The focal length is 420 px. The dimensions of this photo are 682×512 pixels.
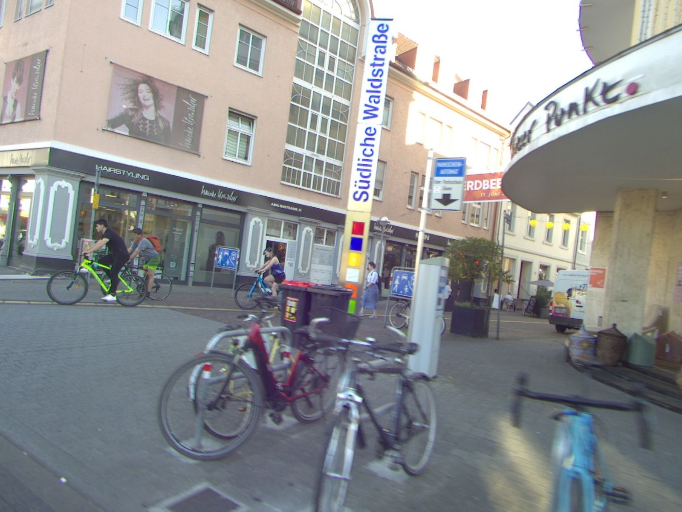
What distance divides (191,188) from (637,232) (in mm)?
13598

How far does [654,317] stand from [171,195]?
48.3 ft

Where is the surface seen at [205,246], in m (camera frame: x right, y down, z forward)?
(-5.15, -0.35, 16.32)

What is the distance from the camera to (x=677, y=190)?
7668 mm

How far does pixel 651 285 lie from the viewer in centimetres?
954

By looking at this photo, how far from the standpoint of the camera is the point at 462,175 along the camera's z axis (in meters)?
5.85

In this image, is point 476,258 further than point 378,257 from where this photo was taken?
No

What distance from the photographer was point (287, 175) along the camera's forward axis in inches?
714

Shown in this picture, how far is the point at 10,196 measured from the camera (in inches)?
586

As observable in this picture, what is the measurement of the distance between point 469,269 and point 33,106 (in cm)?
1446

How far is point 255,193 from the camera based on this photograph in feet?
55.7

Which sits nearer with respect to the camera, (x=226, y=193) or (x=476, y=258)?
(x=476, y=258)

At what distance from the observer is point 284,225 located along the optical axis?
1803 centimetres

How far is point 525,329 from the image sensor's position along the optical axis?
15.9 m

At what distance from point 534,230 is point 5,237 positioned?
96.5 ft

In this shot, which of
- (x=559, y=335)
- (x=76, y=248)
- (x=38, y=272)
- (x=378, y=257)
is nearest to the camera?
(x=38, y=272)

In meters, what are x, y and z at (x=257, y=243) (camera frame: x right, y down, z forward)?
(-3.35, -0.47, 17.15)

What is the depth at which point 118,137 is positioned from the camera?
561 inches

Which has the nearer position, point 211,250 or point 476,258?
point 476,258

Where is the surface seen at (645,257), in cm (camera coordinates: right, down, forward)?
(585, 3, 783)

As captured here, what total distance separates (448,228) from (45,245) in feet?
61.5

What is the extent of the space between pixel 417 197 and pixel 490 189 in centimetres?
522

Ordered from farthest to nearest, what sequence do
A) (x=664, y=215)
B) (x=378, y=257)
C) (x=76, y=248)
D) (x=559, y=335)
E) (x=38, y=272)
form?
(x=378, y=257), (x=559, y=335), (x=76, y=248), (x=38, y=272), (x=664, y=215)
